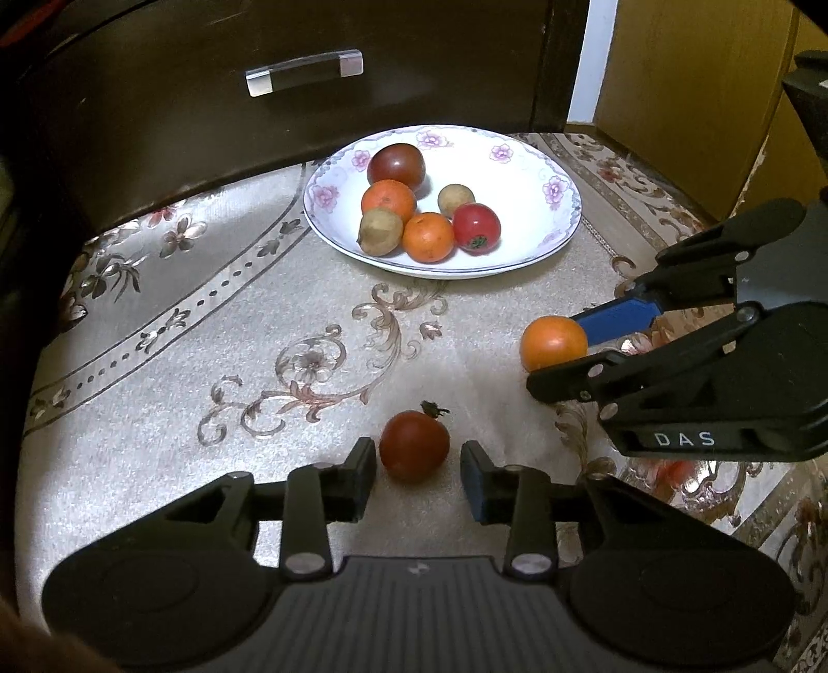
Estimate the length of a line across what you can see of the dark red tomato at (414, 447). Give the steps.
Physical size ~ 3.1 cm
Edge pixels: (414, 410), (414, 485)
Size in the image = 485 - 410 = 75 px
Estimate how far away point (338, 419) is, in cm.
17.6
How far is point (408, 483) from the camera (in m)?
0.159
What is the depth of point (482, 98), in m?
0.300
